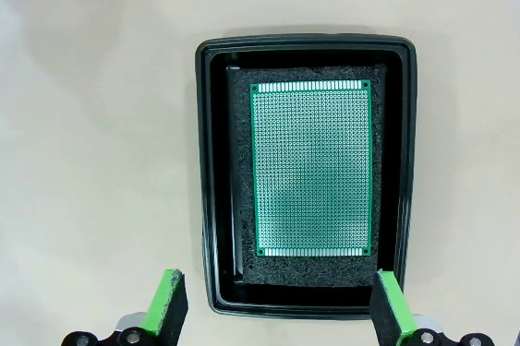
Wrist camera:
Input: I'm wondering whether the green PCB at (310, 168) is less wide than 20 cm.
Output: yes
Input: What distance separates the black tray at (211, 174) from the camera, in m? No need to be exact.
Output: 0.21 m
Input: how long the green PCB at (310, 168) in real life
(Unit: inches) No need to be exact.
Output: 5 in
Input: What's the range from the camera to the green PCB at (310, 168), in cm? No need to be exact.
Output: 22 cm
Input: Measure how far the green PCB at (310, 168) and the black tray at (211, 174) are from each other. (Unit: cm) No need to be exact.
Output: 7 cm
